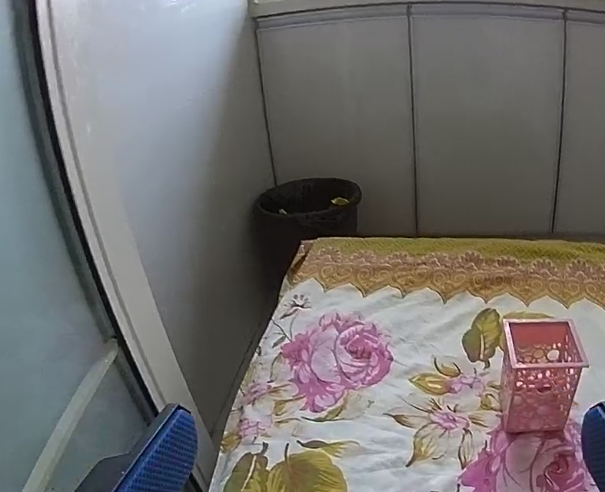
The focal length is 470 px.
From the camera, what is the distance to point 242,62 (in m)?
1.117

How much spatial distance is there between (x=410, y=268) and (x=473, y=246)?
128 mm

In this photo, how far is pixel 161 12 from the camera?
0.734 m

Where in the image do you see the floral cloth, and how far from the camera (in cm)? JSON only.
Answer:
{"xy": [360, 452], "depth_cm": 45.3}

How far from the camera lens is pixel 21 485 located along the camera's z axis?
0.999 ft

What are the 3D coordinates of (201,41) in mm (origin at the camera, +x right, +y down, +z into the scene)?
(-220, -416, 898)

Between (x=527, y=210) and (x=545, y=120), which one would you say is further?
(x=527, y=210)

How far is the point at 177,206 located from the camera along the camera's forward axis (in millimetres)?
836

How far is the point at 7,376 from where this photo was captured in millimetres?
321

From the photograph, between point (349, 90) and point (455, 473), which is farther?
point (349, 90)

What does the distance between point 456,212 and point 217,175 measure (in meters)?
0.682

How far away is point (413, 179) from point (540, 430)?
0.925m

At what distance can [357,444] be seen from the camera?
462 millimetres

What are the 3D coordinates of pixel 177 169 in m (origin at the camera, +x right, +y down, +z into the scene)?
(-0.229, -0.139, 0.837)

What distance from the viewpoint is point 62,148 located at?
380mm

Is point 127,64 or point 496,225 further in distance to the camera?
point 496,225

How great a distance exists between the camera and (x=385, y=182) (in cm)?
129.2

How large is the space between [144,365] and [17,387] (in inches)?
7.23
